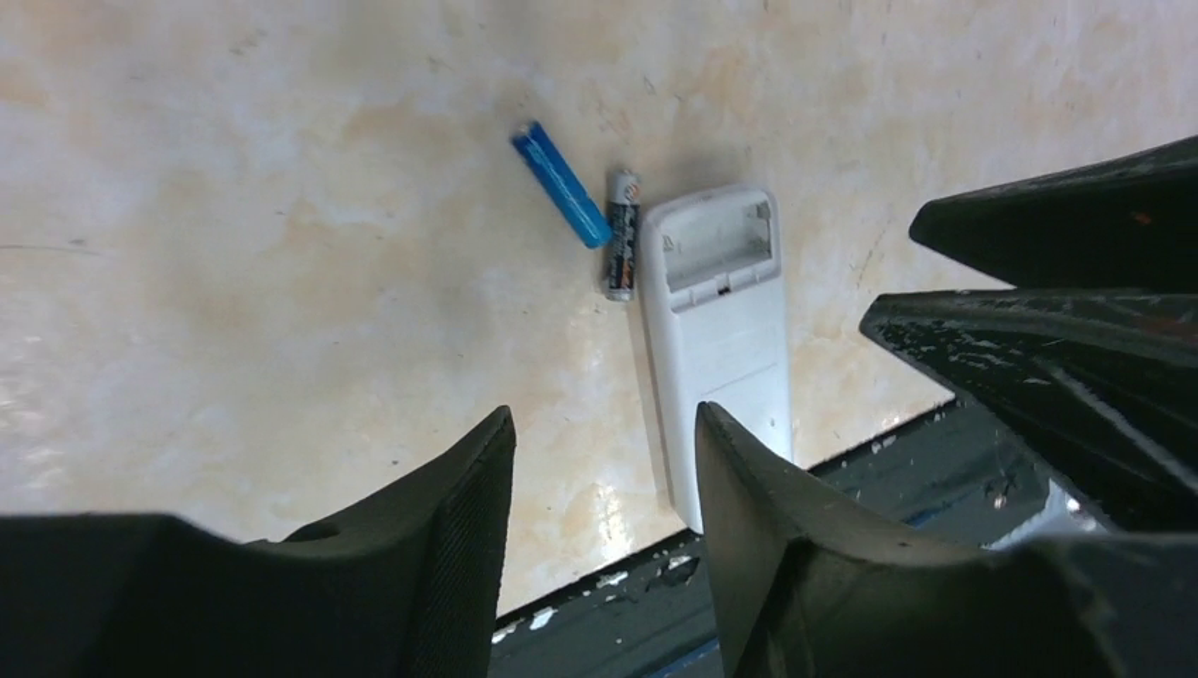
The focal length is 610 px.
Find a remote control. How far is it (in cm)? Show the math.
Position in the image: (721, 339)
Edge pixels: (651, 365), (787, 353)
Size in pixels = sqrt((787 - 651)^2 + (365 - 353)^2) = 137 px
Real size: about 5.4 cm
Depth = focal length * real size / size in pixels = 610 * 5.4 / 137 = 24.0 cm
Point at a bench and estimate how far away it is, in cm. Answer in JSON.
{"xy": [212, 283], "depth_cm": 15.8}
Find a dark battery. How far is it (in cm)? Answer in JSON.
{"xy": [622, 235], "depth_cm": 20.1}
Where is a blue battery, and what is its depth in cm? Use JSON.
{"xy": [561, 185], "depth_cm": 18.5}
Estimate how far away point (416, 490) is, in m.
0.09
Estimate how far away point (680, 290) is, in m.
0.21
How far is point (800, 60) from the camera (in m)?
0.22
